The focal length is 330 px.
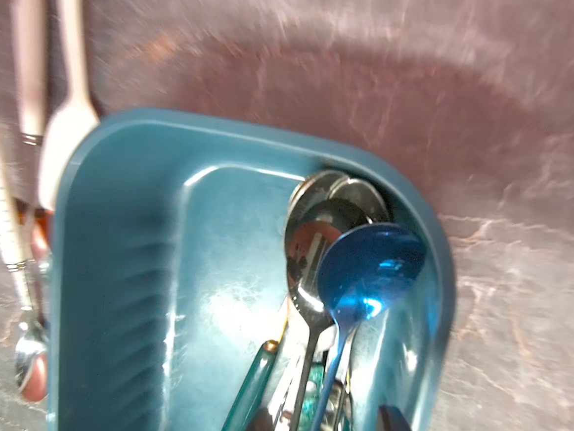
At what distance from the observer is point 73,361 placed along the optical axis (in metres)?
0.170

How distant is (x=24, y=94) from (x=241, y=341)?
0.188m

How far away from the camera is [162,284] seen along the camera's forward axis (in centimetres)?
21.3

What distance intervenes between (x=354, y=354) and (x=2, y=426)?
297mm

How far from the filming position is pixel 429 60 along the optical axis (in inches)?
6.20

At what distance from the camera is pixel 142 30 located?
0.671ft

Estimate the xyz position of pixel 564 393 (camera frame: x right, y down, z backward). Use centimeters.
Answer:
(14.3, 8.5, -15.0)

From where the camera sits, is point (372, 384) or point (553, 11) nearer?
point (553, 11)

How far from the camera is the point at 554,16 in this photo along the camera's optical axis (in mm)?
139

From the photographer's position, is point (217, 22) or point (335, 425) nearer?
point (335, 425)

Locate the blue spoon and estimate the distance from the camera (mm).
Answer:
(370,262), 117 mm

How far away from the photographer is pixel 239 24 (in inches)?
7.32

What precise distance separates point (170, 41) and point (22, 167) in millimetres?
133

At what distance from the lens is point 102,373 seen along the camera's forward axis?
187 mm

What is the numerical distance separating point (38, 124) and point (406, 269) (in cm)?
23.1

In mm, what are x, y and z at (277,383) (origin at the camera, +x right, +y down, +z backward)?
(-5, 89, -186)

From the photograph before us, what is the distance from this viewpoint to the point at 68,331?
16.5 centimetres

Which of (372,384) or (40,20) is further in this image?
(40,20)
